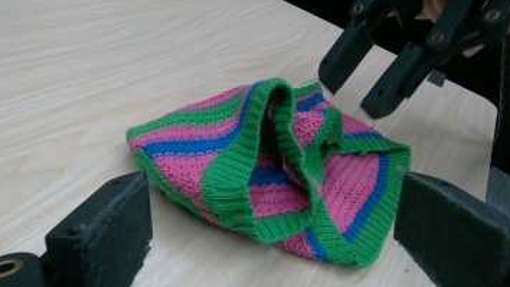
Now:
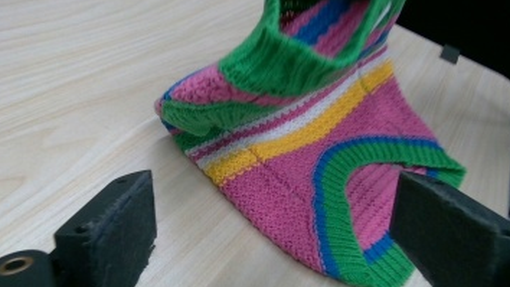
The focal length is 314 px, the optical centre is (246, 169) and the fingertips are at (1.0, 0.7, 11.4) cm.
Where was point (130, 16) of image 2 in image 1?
[149, 39]
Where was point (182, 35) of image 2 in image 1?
[195, 56]
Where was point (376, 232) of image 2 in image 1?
[348, 216]
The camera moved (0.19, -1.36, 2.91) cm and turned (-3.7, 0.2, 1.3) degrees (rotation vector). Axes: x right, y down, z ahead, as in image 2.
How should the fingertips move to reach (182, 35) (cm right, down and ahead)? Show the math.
Same point in image 1: (195, 56)
Lens distortion: small
Without the rotation = (195, 56) rotated by (3.7, -0.2, -1.3) degrees = (190, 34)
Disparity in x = 190 - 182 = 8 px, too small to triangulate
Depth: about 28.1 cm
Right of the camera = (x - centre x) * depth / focal length = (182 - 246) * 28.1 / 314 = -5.7 cm
Down from the camera = (y - centre y) * depth / focal length = (35 - 169) * 28.1 / 314 = -12.0 cm
Offset = (right, down, depth) - fingertips = (-5.7, -12.0, 28.1) - (1.0, 0.7, 11.4) = (-6.7, -12.7, 16.7) cm
Between the fingers? no
